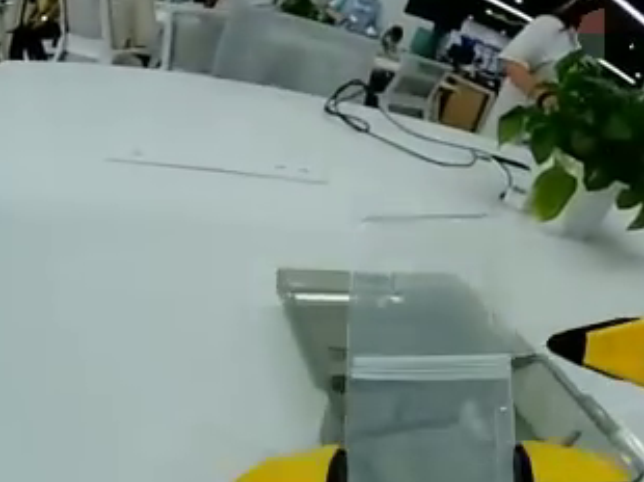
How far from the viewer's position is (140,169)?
49.1 cm

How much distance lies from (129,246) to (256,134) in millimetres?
400

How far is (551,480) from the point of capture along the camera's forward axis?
0.247 ft

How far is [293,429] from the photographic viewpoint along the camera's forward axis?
23.8 centimetres

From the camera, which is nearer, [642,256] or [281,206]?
[281,206]

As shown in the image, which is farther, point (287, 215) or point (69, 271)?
point (287, 215)

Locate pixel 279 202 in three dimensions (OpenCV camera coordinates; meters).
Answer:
(-0.050, -0.044, 0.501)

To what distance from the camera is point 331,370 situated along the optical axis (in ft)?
0.792

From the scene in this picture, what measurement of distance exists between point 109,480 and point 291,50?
1158 mm

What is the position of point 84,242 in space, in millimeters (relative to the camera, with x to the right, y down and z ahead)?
(-211, -1, 343)

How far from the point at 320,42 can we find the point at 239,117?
0.520m

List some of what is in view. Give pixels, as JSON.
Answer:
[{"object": "ziplock bag", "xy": [428, 364]}]

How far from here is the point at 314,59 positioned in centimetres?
117.0

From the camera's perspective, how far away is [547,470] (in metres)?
0.080

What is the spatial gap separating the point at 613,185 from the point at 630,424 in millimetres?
496

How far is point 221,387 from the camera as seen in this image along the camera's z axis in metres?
0.253

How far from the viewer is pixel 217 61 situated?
1.092 metres

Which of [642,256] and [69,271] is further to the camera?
[642,256]
